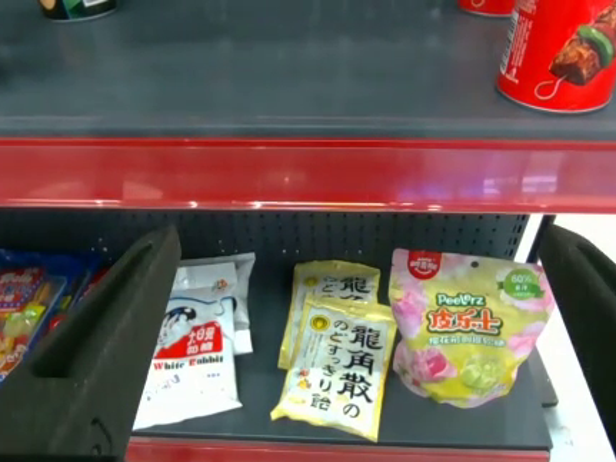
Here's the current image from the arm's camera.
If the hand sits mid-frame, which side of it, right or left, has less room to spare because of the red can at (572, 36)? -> right
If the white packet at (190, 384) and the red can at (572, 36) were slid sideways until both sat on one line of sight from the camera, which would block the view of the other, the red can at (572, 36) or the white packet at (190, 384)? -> the red can
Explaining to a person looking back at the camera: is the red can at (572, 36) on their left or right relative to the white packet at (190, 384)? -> left
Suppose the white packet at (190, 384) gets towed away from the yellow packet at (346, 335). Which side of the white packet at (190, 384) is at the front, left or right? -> left
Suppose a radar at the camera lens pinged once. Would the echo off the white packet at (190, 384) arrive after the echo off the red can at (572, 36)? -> yes
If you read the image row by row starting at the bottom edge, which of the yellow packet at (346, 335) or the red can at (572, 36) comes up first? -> the yellow packet
